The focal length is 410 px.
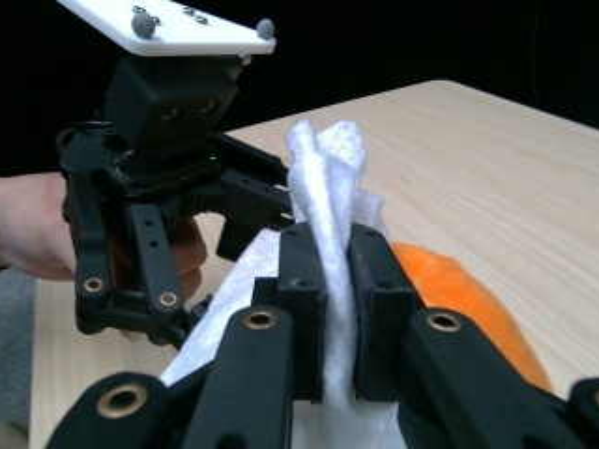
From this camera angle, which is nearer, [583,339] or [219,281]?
[583,339]

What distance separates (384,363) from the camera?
7.6cm

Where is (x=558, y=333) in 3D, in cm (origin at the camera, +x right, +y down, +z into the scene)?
(16.1, 6.8, 25.6)

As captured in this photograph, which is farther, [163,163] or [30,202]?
[30,202]

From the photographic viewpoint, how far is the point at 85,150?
15.7 centimetres

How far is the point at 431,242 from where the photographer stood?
334 millimetres

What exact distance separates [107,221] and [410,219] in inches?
10.48

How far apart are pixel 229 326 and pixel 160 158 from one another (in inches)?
4.40

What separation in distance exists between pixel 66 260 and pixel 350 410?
0.153 meters

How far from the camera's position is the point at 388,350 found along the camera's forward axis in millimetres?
75

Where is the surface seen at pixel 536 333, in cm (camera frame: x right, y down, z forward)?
(14.8, 6.8, 25.7)

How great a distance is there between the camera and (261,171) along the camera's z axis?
7.91 inches

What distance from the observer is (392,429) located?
8.1 cm

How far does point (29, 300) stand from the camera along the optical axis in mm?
1213

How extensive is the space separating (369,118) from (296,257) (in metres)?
0.495

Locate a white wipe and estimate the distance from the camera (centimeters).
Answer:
[332,216], 9.8 centimeters

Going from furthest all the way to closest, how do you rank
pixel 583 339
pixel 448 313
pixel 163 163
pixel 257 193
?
pixel 583 339, pixel 257 193, pixel 163 163, pixel 448 313

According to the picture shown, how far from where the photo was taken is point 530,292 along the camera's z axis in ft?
0.932
